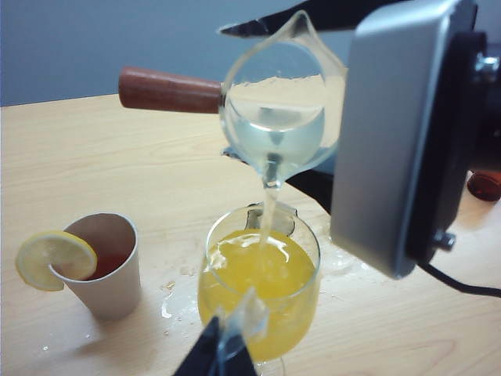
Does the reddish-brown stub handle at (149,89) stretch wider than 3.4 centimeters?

no

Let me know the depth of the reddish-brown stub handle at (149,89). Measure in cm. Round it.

16 centimeters

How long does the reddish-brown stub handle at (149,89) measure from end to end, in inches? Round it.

2 inches

